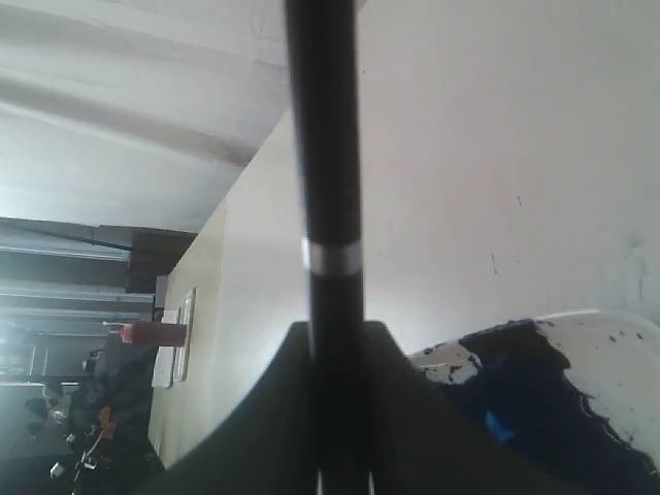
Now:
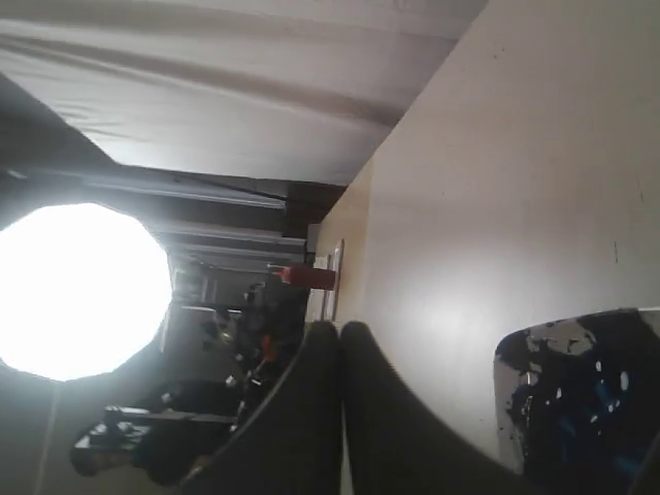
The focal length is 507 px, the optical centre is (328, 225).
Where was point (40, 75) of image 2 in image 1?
out of view
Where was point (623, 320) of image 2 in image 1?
[513, 333]
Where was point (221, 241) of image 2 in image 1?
[50, 301]
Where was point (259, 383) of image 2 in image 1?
[93, 467]
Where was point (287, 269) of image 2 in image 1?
[128, 326]
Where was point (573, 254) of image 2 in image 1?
[446, 270]
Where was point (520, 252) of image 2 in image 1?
[387, 275]
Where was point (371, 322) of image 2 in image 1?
[225, 376]
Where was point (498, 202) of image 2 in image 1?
[361, 225]
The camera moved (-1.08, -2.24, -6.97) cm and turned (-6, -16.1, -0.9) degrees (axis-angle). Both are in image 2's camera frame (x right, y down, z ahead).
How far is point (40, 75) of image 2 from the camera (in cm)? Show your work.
In image 1: out of view, so can't triangulate
Estimated depth ≈ 134.9 cm
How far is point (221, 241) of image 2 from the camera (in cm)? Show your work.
In image 1: (50, 301)
Lens distortion: small
With the camera's turn undone = (50, 301) rotated by (6, 16.1, 0.9) degrees = (215, 239)
Disparity in x = 215 - 221 = -6 px, too small to triangulate
Estimated depth ≈ 449.7 cm
